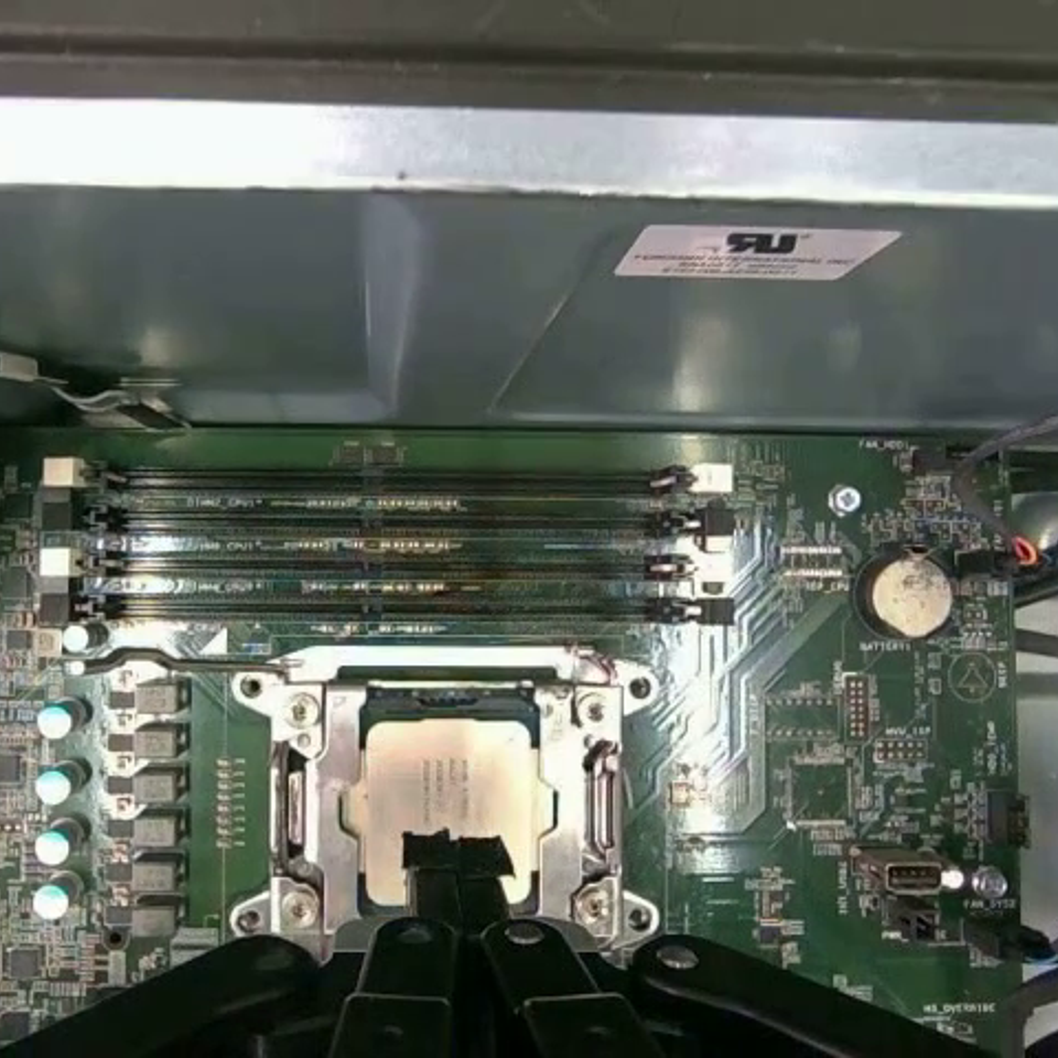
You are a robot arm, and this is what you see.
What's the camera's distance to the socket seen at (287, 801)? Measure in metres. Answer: 0.208 metres
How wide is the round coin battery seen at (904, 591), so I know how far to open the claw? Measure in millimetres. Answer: 24 millimetres
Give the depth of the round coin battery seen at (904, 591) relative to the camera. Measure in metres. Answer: 0.213 metres
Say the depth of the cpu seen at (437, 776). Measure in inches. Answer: 8.1 inches
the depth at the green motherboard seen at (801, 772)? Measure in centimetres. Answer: 21.7 centimetres
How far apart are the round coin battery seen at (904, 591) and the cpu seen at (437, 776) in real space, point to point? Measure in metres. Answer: 0.124 metres
